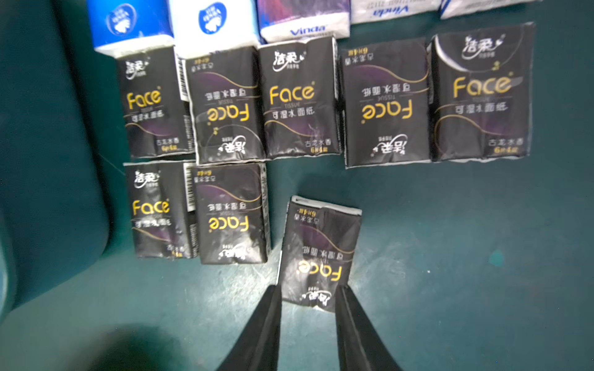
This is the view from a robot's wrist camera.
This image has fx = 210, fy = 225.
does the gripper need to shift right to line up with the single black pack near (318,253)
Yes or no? yes
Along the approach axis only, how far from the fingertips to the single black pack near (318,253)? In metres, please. about 0.036 metres
